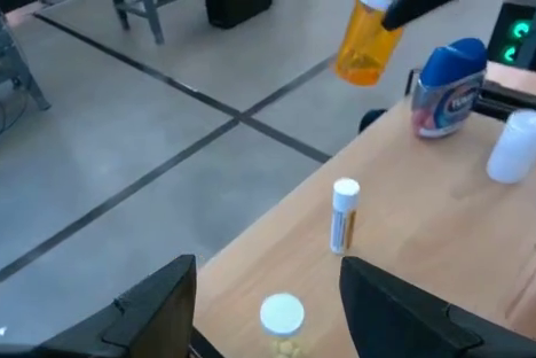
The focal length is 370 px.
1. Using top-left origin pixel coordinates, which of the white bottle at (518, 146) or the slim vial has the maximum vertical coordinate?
the slim vial
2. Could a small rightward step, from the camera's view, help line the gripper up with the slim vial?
yes
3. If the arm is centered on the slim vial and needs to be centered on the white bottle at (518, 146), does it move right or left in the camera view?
right
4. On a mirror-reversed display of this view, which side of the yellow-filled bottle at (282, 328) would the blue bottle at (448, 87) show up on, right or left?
left
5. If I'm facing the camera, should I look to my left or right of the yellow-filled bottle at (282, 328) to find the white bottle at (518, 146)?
left
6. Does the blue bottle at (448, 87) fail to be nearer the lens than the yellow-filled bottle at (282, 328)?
yes
